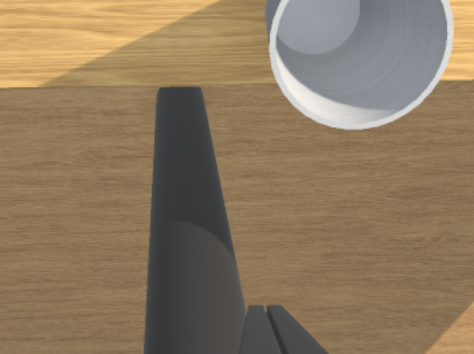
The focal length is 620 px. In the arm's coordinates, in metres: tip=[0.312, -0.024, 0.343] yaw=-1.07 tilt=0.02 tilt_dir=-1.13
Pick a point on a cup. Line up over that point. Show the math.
Cup: at (357, 36)
Where the gripper would land: (203, 66)
Offset right in the image ≈ 0.093 m
Offset up in the image ≈ 0.023 m
Image right, in the arm's axes = (cos(yaw), sin(yaw)) = (cos(-1.07), sin(-1.07)) = (0.480, -0.877)
Image up, in the arm's axes = (-sin(yaw), cos(yaw)) = (0.877, 0.480)
Move = offset right * image right + offset up * image up = 0.093 * (0.480, -0.877) + 0.023 * (0.877, 0.480) = (0.065, -0.071) m
Target = tip + move = (0.312, -0.024) + (0.065, -0.071) = (0.377, -0.095) m
Length of the move = sqrt(0.065^2 + (-0.071)^2) = 0.096 m
Lined up already (within 0.02 m)? 0.096 >= 0.02, so no
